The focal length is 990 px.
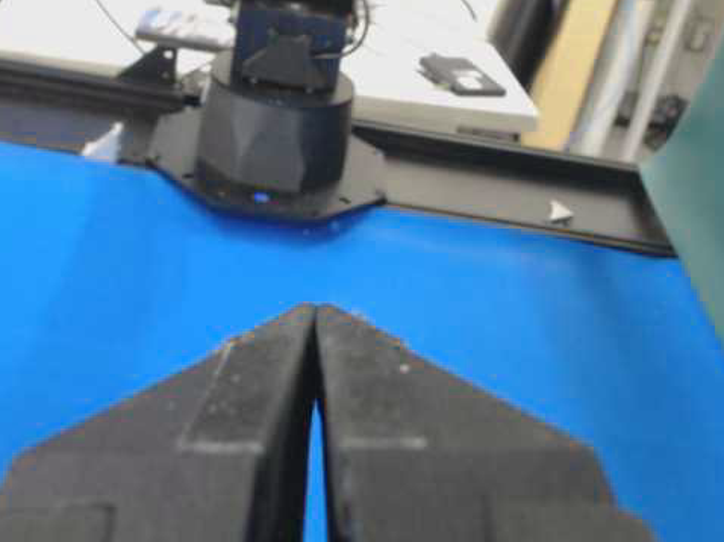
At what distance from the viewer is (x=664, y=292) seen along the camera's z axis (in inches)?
31.69

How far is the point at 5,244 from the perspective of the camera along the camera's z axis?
678 mm

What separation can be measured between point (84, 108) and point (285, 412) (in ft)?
2.768

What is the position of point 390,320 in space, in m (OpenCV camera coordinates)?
(0.020, 0.035, 0.699)

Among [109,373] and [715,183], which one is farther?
[715,183]

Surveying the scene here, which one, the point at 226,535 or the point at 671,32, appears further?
the point at 671,32

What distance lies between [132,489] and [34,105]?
0.865 m

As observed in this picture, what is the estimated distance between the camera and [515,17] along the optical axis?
2.501 meters

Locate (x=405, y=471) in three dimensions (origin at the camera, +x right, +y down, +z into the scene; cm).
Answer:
(0.4, 1.7, 8.5)

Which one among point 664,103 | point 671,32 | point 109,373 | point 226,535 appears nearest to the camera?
point 226,535

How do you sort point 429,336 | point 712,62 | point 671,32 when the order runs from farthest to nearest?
1. point 671,32
2. point 712,62
3. point 429,336

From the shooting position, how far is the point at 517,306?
2.444 ft

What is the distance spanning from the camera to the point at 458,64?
4.248ft

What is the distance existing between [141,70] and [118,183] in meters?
0.206

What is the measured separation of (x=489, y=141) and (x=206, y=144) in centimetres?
30.2

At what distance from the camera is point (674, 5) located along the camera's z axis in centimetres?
236.1

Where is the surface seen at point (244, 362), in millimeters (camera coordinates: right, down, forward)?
(-14, 11, 120)

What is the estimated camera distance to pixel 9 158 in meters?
0.776

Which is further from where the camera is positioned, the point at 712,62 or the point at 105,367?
the point at 712,62

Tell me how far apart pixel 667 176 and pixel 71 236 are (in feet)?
1.789

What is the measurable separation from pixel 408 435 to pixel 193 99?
863mm

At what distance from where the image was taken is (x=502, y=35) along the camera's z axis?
251.6 centimetres

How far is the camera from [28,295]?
0.637 meters
